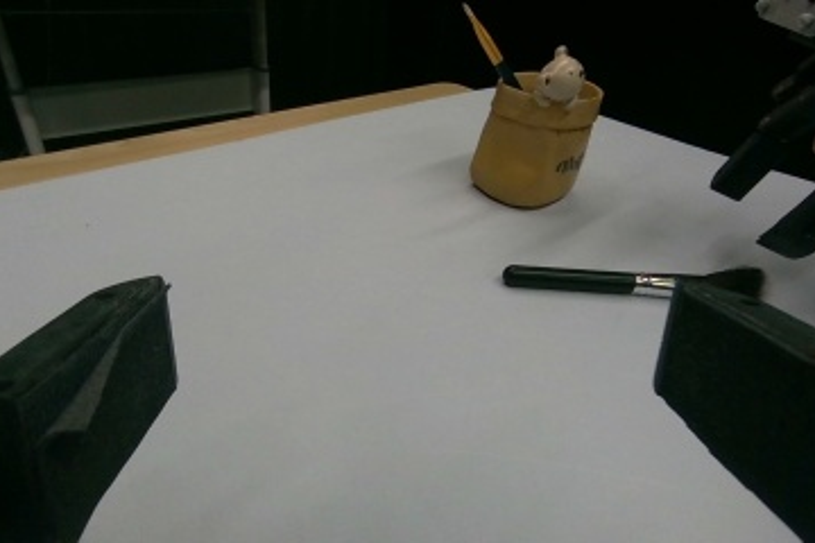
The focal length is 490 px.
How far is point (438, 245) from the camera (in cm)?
31.0
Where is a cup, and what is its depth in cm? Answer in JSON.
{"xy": [533, 141], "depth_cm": 32.9}
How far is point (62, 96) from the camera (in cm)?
141.2
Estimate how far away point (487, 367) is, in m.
0.228
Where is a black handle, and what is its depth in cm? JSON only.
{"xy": [521, 277], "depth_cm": 27.7}
